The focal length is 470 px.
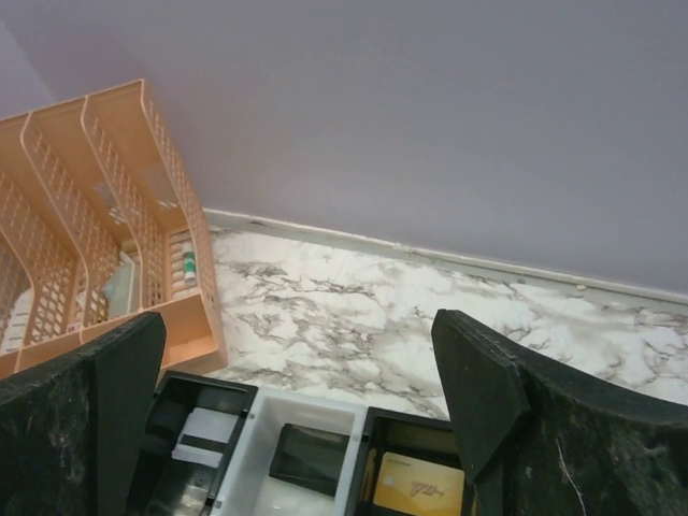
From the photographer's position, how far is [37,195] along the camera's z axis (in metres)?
0.703

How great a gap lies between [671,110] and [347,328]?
430 mm

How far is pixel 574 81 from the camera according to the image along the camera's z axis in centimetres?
47.7

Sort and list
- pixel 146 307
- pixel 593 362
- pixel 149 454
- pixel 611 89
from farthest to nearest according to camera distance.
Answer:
pixel 146 307 > pixel 593 362 > pixel 149 454 > pixel 611 89

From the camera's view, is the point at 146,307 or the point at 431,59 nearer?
the point at 431,59

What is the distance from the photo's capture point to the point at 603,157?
52.3 centimetres

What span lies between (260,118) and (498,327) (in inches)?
17.08

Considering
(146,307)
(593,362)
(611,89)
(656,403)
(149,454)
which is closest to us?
(656,403)

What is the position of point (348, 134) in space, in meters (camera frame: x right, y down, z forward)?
(0.005, -0.165, 0.628)

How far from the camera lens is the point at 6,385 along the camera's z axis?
84mm

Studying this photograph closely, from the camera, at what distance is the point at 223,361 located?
0.610 metres

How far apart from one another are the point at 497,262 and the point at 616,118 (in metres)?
0.253

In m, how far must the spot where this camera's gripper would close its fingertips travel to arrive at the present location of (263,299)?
0.558

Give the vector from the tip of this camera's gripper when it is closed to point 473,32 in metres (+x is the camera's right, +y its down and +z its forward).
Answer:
(0.145, -0.248, 0.329)

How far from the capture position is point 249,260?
0.755 m

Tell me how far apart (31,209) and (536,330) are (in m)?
0.772

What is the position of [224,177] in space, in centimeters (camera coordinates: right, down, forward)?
(-20.6, -13.7, 78.9)

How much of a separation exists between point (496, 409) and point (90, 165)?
74.2cm

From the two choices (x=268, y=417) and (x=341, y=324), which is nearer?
(x=268, y=417)

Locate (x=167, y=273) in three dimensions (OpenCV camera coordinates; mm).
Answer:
(-285, 25, 734)

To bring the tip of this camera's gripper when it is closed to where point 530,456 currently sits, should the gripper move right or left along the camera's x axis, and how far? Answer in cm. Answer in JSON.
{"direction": "right", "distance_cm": 4.9}

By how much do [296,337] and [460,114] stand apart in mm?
353

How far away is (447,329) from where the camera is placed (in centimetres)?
13.9

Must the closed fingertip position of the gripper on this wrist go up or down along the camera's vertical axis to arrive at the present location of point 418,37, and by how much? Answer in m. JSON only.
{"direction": "up", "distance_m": 0.255}

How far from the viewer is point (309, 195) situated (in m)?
0.743

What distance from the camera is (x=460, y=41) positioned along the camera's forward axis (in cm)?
48.8

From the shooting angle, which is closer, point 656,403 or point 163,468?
point 656,403
